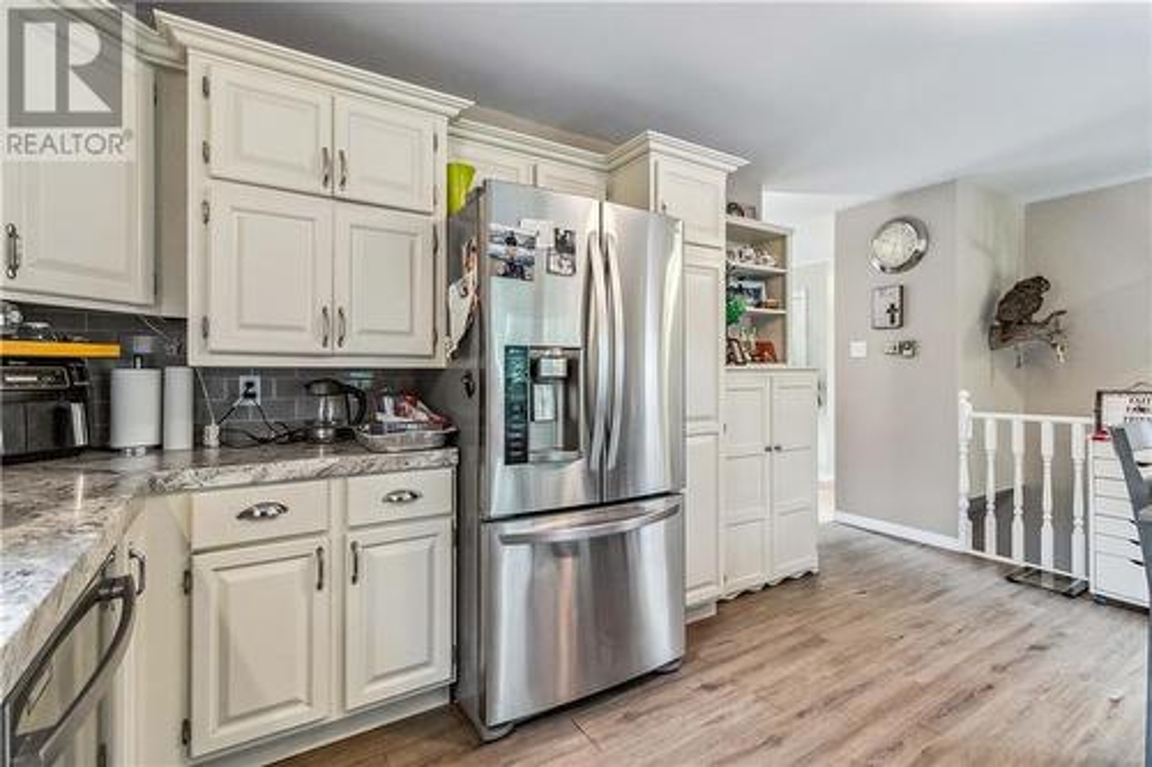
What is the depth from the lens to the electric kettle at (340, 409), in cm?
221.3
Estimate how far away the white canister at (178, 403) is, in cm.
186.3
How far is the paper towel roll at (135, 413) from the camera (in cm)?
178.5
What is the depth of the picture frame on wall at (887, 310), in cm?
406.6
